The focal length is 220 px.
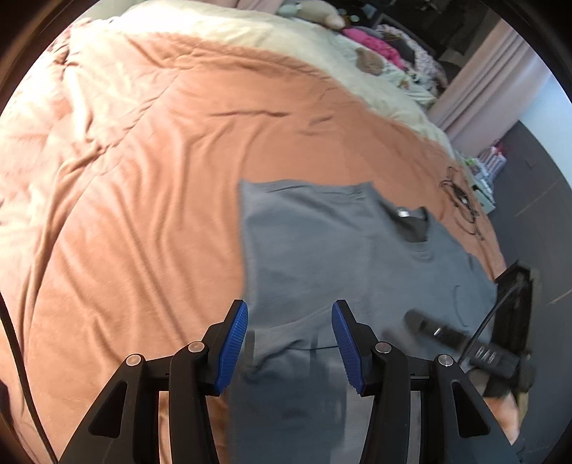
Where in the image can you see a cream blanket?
(250,32)

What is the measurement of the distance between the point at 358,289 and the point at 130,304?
0.792 feet

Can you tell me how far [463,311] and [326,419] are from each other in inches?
13.32

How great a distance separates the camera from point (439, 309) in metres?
0.288

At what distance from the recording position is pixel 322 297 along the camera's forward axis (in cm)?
21.8

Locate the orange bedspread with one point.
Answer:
(143, 178)

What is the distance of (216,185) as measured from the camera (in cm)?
24.6

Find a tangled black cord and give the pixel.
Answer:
[462, 200]

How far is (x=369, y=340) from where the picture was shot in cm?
7.6

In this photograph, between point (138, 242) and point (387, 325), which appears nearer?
point (138, 242)

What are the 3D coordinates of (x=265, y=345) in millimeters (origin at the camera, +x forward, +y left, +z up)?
(179, 19, -87)

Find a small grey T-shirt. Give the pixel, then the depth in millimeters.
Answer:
[321, 249], 244 millimeters

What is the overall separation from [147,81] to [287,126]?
1.034 feet

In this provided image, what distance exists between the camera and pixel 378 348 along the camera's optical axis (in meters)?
0.069

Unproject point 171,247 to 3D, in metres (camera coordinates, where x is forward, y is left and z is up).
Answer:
(0.192, 0.111, -0.002)

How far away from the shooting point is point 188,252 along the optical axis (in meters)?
0.197

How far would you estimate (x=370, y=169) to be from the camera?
0.393 meters

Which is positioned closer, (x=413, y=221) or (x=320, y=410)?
(x=320, y=410)

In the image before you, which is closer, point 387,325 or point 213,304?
point 213,304

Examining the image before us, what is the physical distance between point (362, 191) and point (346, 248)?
12.3cm

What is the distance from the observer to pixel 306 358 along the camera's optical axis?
18.4 cm
